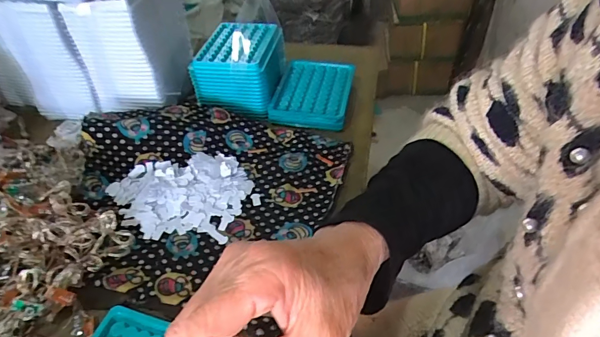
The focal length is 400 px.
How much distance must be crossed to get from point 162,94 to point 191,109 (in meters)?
0.044

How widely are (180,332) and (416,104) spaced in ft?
6.307

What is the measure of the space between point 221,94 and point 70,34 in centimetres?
18.3

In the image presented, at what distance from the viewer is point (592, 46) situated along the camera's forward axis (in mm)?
212

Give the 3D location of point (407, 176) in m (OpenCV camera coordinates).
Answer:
(0.084, 0.007, 0.318)

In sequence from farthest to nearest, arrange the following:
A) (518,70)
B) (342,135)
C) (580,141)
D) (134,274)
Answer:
(342,135) → (134,274) → (518,70) → (580,141)

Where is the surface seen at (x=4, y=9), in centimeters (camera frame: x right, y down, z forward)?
(-32.8, -17.7, 42.9)

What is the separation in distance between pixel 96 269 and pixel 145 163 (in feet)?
0.441

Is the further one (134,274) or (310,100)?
(310,100)

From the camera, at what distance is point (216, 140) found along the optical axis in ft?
1.516

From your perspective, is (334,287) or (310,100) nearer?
(334,287)

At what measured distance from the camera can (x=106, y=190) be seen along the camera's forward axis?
0.418 meters

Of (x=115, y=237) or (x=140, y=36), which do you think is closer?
(x=115, y=237)

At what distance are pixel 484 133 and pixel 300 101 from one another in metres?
0.259

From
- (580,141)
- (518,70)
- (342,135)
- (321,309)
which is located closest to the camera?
(321,309)

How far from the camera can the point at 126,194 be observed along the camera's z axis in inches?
16.04

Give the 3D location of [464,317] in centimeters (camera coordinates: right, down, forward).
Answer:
(13.6, 12.4, 33.7)

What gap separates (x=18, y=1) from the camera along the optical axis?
423 millimetres

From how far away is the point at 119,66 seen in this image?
46.6 centimetres

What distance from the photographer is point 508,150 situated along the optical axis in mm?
304

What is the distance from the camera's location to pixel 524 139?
0.296 metres

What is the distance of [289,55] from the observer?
709 mm

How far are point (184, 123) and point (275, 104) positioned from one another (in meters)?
0.125
